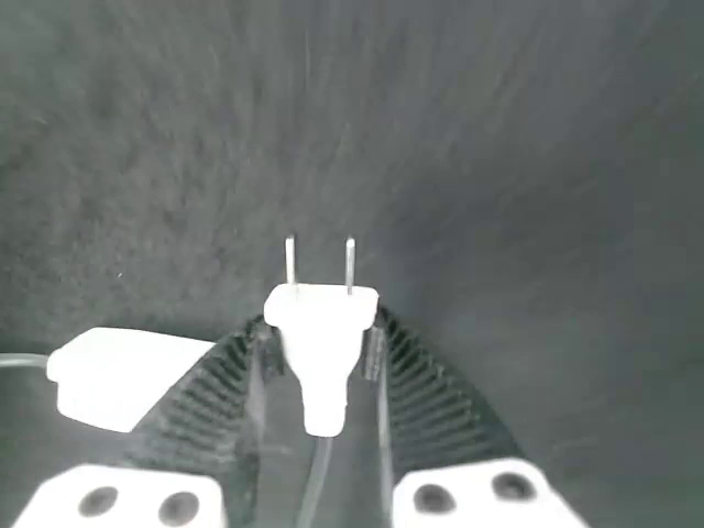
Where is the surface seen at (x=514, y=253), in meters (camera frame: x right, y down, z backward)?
(0.053, -0.001, -0.158)

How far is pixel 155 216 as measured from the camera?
15.5 centimetres

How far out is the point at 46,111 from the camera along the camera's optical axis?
0.147m

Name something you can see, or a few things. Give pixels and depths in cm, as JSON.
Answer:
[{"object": "white block", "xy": [114, 374], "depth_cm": 16.1}]

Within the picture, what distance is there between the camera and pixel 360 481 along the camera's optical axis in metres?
0.182

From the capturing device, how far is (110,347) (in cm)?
16.4

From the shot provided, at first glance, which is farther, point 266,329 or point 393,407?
point 266,329

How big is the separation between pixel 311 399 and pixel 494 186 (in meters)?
0.083

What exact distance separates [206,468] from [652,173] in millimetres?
146

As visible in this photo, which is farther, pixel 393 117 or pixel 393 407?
pixel 393 117

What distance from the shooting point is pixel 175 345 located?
0.541ft

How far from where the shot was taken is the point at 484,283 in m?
0.161

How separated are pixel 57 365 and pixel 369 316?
109mm

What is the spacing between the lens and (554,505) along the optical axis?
0.246 feet

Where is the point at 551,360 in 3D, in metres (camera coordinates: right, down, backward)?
(0.069, 0.035, -0.169)

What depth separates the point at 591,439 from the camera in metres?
0.177

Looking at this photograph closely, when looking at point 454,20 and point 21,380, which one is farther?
point 21,380

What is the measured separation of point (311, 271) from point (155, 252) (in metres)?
0.050
